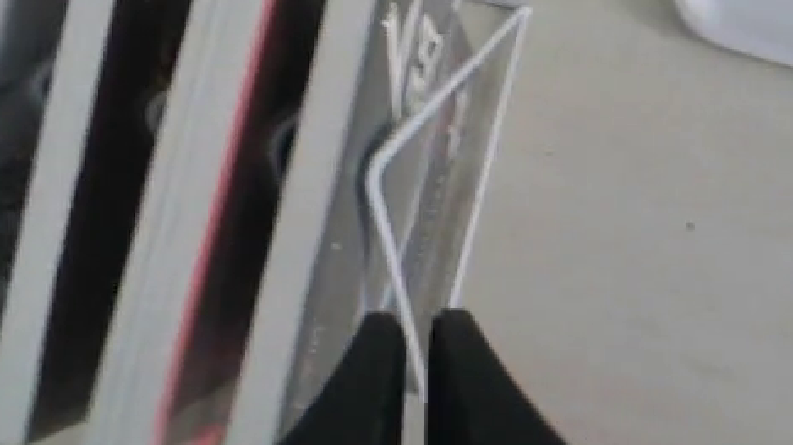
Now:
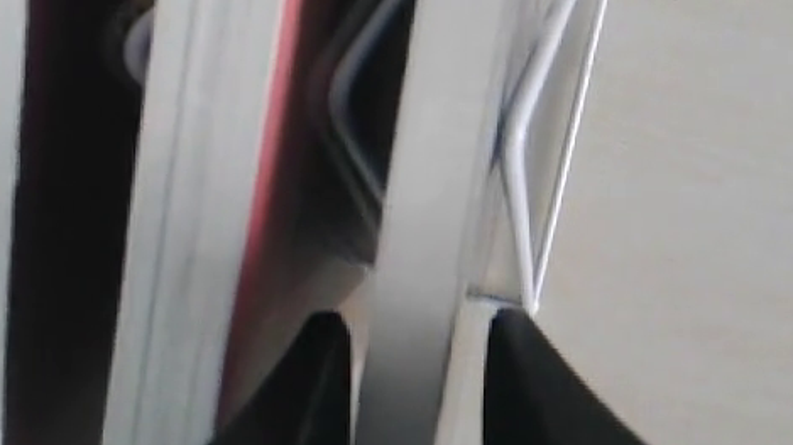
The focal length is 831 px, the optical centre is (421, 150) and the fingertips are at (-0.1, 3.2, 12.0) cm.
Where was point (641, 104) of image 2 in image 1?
[521, 232]
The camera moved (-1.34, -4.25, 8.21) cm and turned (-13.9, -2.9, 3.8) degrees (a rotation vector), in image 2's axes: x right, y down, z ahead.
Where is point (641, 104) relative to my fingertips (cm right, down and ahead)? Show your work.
In image 1: (521, 232)
Lens distortion: small
With the camera's turn undone = (521, 232) rotated by (13.9, 2.9, -3.8) degrees = (563, 21)
Parallax in y = 21 − 104 = -83 px
Pixels from centre = 21 − 150 = -129 px
Depth = (focal length × move down − pixels from centre × move ahead) / parallax = (831 × (-4.25) − (-129) × 8.21) / (-83) = (-3531.75 − (-1059.09)) / (-83) = -2472.66 / (-83) = 29.8 cm
Right of the camera = (x − centre x) × depth / focal length = (641 − 421) × 29.8 / 831 = 7.9 cm
Down from the camera = (y − centre y) × depth / focal length = (104 − 150) × 29.8 / 831 = -1.6 cm
From the fingertips = (right, down, depth) − fingertips = (7.9, -1.6, 29.8) − (-0.1, 3.2, 12.0) = (8.0, -4.8, 17.8) cm
Would the fingertips close on that exact spot? no
